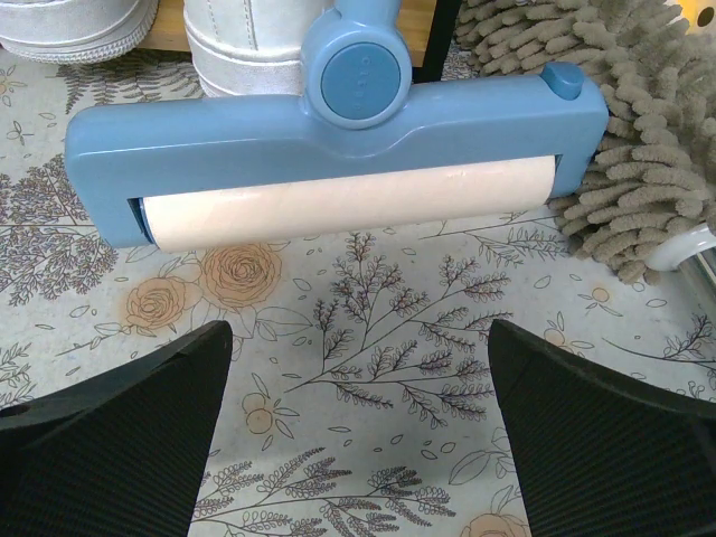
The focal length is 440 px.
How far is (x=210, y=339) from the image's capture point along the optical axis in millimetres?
128

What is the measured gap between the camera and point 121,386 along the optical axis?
88 millimetres

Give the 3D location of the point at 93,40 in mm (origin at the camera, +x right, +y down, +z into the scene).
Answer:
(-129, -113, 207)

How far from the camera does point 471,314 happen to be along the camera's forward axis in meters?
0.204

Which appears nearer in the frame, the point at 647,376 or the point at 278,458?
the point at 278,458

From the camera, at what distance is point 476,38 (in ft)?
0.871

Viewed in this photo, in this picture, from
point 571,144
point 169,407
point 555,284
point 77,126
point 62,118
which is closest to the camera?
point 169,407

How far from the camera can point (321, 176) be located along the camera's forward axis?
0.181 metres

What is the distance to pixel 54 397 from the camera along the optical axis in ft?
0.274

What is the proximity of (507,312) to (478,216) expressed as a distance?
5.5cm

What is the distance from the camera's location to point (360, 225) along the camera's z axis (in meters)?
0.200

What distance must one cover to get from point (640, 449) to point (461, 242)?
0.161m

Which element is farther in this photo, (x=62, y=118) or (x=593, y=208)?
(x=62, y=118)

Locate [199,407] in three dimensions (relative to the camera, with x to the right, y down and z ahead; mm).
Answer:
(-44, 37, 119)

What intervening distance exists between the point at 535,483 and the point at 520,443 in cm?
1.1

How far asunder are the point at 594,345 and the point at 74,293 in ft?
0.796

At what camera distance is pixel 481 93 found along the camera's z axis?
17.8cm
